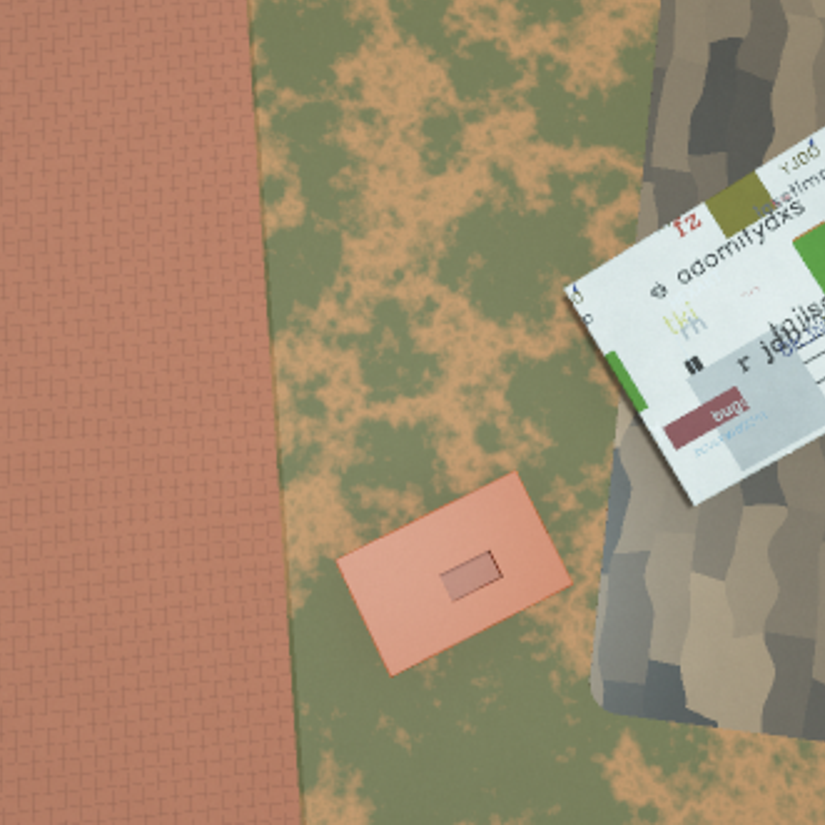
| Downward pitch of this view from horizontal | 82° |
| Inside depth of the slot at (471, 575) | 1.2 centimeters |
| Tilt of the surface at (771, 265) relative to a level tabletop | 19° |
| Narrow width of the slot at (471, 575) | 1.0 centimeters |
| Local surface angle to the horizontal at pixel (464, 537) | 0° |
